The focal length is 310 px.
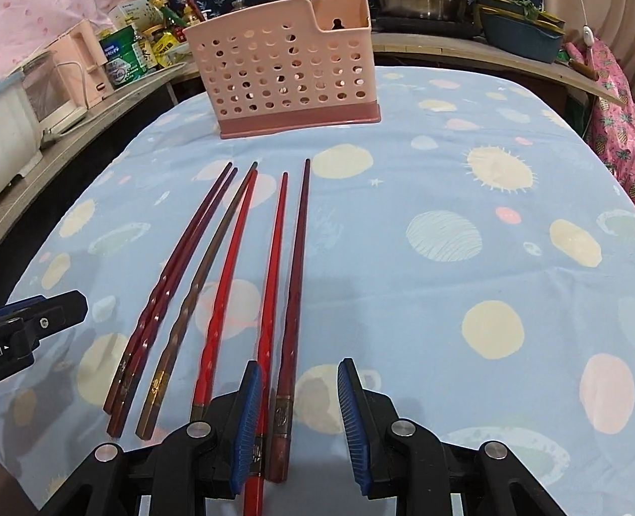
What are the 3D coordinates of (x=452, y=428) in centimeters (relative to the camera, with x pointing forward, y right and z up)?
(11.2, 6.0, -7.2)

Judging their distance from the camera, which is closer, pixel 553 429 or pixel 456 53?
pixel 553 429

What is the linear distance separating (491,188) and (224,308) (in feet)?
0.692

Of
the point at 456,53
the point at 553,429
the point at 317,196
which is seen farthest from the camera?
the point at 456,53

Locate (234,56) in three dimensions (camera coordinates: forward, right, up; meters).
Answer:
(0.261, -0.079, 0.209)

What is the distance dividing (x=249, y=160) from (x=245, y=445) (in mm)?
263

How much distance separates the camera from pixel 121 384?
0.144m

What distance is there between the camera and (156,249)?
0.734ft

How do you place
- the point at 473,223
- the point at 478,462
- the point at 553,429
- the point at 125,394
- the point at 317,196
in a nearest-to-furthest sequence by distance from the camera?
the point at 478,462 → the point at 553,429 → the point at 125,394 → the point at 473,223 → the point at 317,196

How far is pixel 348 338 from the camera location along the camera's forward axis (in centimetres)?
15.1

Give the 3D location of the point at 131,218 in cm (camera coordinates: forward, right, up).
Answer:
(26.4, -17.9, 4.3)

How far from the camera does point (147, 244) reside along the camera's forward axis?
230mm

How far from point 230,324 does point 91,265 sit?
0.171 meters

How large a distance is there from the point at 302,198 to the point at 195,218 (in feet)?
0.285

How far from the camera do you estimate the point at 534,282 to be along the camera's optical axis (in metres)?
0.152

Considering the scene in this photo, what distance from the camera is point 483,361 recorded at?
13.0cm

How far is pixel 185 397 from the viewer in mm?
140

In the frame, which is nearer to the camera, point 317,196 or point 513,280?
point 513,280

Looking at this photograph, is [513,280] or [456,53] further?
[456,53]

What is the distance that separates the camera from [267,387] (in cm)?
13.9

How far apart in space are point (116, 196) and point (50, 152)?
0.914 feet

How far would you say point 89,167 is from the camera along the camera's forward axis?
530 millimetres

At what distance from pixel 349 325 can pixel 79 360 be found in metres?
0.187
